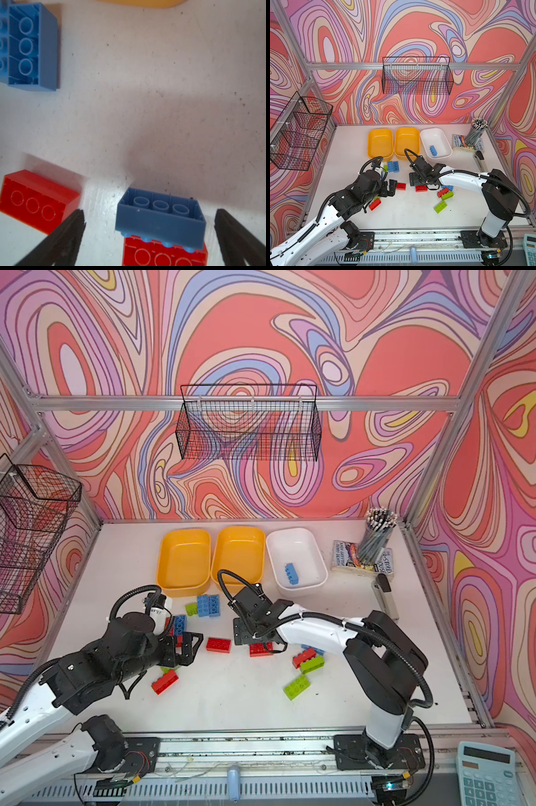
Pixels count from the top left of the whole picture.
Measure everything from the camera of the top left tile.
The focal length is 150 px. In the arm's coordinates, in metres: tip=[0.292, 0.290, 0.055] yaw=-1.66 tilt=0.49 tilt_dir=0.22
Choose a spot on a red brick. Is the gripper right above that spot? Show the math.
Red brick: at (164, 255)
Spot straight below the gripper: (152, 193)
Offset right in the image ≈ 0.010 m
Offset up in the image ≈ -0.043 m
Image right, in the arm's axes = (cos(yaw), sin(yaw)) = (cos(-1.66), sin(-1.66)) = (-0.089, -0.996)
Image up, in the arm's axes = (-sin(yaw), cos(yaw)) = (0.996, -0.089)
Move = offset right · image right + offset up · image up = 0.010 · (-0.089, -0.996) + (-0.043) · (0.996, -0.089) = (-0.044, -0.006) m
Goal = tip + move = (0.292, 0.290) + (-0.044, -0.006) = (0.248, 0.284) m
Distance to move = √((-0.044)² + (-0.006)²) = 0.044 m
Lined up (within 0.02 m)? 0.044 ≥ 0.02, so no
